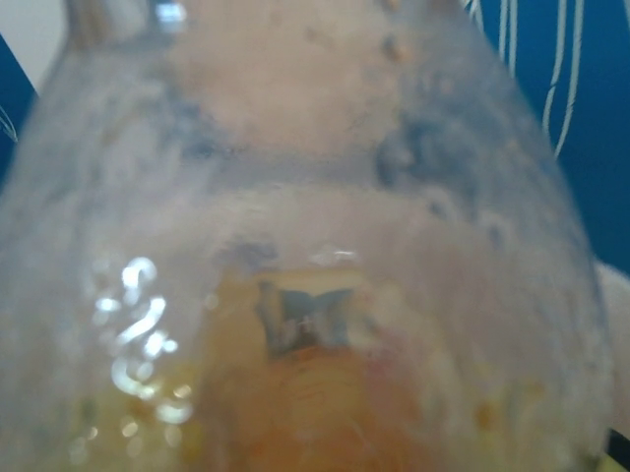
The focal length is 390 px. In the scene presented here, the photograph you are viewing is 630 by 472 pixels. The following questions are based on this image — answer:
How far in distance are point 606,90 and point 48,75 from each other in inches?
14.12

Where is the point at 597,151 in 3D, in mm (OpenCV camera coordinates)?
(131, -39, 176)

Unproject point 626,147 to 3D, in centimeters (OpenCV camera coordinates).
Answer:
(13.9, -4.0, 17.0)

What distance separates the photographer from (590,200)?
0.192m

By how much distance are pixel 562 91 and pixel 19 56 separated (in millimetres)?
370

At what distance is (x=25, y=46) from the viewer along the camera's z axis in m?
0.288

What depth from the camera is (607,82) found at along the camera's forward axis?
0.158 m

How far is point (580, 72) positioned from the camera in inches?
6.28

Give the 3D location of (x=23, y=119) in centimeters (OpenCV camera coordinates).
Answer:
(-26.7, -10.7, 35.3)

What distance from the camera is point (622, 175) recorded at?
0.586 feet

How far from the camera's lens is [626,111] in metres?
0.162

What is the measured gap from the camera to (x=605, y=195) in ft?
0.614

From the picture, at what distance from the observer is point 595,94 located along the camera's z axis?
0.533 ft

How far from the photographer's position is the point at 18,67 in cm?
30.6
